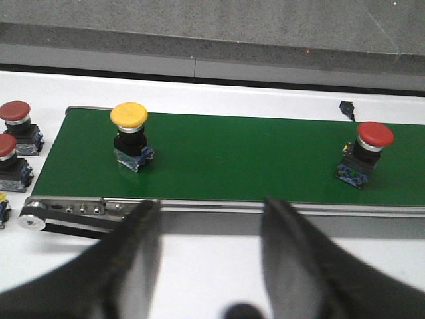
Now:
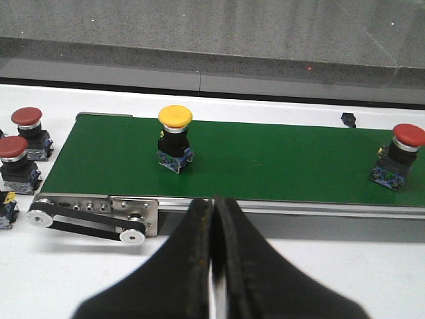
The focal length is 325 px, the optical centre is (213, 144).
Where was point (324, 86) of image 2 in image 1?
[323, 73]
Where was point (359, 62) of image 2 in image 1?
[360, 48]
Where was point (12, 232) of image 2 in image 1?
[4, 232]
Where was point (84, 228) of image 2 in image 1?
[78, 230]
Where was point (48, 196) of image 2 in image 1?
[40, 199]
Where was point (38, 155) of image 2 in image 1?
[29, 149]
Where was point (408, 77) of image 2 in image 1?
[408, 64]
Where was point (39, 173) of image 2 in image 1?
[30, 169]
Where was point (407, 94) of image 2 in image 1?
[407, 80]
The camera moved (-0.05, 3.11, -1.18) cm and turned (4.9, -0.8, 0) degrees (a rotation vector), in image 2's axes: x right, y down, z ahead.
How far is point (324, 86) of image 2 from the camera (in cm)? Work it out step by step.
Match in image 1: (323, 73)
Lens distortion: small
Corrected for the turn = (323, 73) rotated by (-4.9, 0.8, 0) degrees = (326, 101)
Shift in y = 101 - 86 = 15 px
Pixels from centre = 101 - 144 = -43 px
Depth = (focal length × move down - pixels from centre × move ahead) / shift = (325 × 3.11 - (-43) × (-1.18)) / 15 = (1010.75 - 50.74) / 15 = 960.01 / 15 = 64.0 cm
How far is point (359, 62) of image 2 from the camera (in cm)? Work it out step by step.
Match in image 1: (360, 48)
Lens distortion: small
Corrected for the turn = (360, 48) rotated by (-4.9, 0.8, 0) degrees = (362, 77)
Shift in y = 77 - 62 = 15 px
Pixels from centre = 77 - 144 = -67 px
Depth = (focal length × move down - pixels from centre × move ahead) / shift = (325 × 3.11 - (-67) × (-1.18)) / 15 = (1010.75 - 79.06) / 15 = 931.69 / 15 = 62.1 cm
